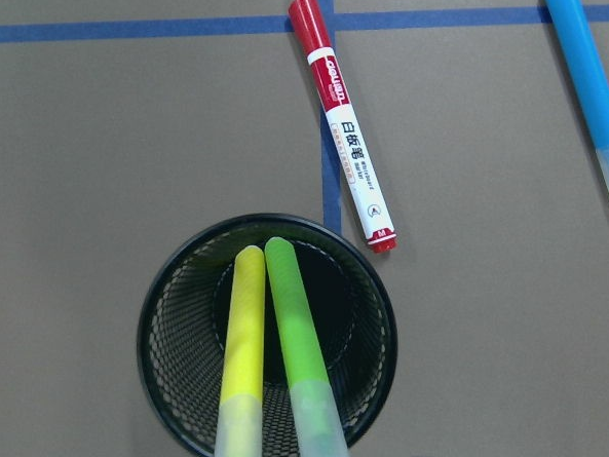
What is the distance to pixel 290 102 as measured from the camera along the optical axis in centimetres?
26.6

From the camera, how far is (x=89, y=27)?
270 millimetres

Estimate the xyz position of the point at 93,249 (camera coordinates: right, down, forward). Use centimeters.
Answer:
(-11.6, 1.1, 26.2)

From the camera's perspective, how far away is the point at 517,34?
0.267m

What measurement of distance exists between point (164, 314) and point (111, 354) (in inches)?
4.05

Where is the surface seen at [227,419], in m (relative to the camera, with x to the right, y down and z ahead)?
(-0.021, 0.053, 0.133)

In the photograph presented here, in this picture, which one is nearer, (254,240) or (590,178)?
(254,240)

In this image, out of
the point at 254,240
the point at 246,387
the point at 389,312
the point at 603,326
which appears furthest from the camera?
the point at 603,326

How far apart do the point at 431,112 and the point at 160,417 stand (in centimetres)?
20.5

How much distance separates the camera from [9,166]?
0.266 meters

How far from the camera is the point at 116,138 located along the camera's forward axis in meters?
0.266

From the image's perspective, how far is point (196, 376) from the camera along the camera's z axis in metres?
0.199

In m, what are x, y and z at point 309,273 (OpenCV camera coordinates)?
(0.003, 0.024, 0.249)

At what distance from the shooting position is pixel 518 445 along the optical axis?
9.97 inches

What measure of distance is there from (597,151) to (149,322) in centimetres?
24.5

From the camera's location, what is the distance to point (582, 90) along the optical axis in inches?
10.05

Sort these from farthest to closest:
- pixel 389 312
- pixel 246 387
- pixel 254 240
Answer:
1. pixel 254 240
2. pixel 389 312
3. pixel 246 387

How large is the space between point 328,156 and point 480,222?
9.2 centimetres

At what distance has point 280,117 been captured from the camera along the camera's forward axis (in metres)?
0.266

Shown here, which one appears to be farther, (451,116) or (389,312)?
(451,116)

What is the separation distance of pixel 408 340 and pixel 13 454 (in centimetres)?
22.1

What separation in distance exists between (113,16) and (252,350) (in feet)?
0.715
